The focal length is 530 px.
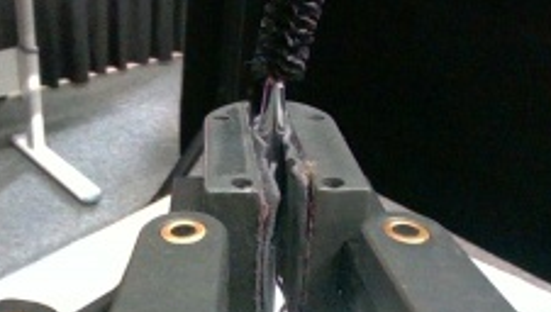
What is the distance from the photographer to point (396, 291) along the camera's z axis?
0.065 metres

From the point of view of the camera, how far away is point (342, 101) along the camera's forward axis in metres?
1.414

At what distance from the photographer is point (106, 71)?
8.050 ft

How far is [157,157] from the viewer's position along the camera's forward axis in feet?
6.198

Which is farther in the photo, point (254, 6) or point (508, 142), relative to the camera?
point (254, 6)

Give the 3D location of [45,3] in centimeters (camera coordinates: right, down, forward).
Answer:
(-94.4, -62.5, 205.1)

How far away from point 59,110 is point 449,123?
5.089 ft

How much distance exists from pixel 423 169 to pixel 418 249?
1.286m

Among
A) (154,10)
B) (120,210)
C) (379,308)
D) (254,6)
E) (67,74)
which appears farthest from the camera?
(154,10)

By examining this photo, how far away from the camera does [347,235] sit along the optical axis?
0.081 m

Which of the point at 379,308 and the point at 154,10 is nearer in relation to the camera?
the point at 379,308

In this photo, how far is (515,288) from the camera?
1.818 feet

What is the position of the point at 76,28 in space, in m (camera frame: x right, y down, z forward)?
(-0.855, -0.551, 2.174)

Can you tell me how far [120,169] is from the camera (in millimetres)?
1795

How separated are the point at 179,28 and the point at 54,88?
72.5 cm

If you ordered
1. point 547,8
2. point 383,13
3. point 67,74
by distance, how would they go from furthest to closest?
point 67,74 > point 383,13 > point 547,8

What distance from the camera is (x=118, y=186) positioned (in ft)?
5.573

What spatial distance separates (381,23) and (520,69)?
319 millimetres

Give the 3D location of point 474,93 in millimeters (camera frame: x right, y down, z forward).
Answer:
(419, -134, 1177)

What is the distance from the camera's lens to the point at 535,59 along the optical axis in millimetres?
1081

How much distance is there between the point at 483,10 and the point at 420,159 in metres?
0.369

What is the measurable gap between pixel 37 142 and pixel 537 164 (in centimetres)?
146.5

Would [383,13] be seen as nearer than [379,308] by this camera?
No
